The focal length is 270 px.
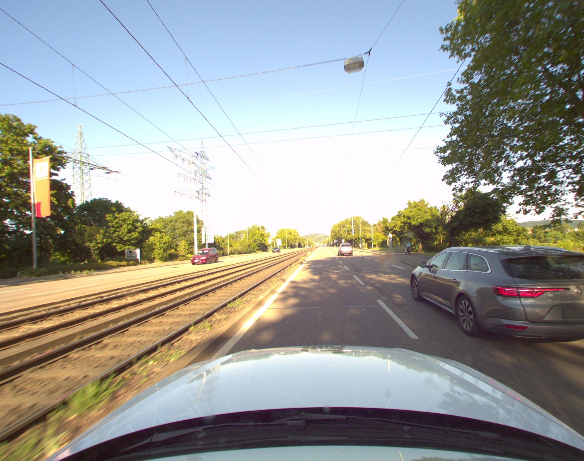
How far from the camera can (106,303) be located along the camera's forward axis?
9.59 metres

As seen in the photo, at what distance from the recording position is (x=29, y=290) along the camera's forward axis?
49.4ft

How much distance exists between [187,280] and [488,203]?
19.0 meters

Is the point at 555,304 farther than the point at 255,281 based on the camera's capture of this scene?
No

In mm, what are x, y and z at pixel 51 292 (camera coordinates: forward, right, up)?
(13513, -10904, -2843)

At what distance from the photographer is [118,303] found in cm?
973

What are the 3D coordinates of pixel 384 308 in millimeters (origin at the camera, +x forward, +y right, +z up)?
(6276, 2265, -1870)

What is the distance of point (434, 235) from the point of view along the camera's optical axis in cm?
2978

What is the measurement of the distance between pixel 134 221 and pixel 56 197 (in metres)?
9.65

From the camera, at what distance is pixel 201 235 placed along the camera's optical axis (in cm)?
5969

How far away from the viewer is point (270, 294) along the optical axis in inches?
329

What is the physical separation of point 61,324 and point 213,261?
83.4 feet

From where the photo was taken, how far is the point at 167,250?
39.3 m

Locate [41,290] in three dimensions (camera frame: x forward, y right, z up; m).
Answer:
(14.51, -12.15, -2.97)

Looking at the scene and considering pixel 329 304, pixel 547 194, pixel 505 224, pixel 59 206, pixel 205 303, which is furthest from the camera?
pixel 59 206

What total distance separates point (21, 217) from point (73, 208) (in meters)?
4.15

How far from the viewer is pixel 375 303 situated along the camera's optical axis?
678 cm

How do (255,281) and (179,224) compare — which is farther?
(179,224)

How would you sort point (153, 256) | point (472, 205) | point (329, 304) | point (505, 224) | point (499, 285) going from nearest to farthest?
1. point (499, 285)
2. point (329, 304)
3. point (472, 205)
4. point (505, 224)
5. point (153, 256)

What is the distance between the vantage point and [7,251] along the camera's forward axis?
25598 millimetres

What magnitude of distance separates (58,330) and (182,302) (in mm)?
3327

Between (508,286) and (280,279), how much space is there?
9.89 m

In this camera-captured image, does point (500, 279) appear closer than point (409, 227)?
Yes
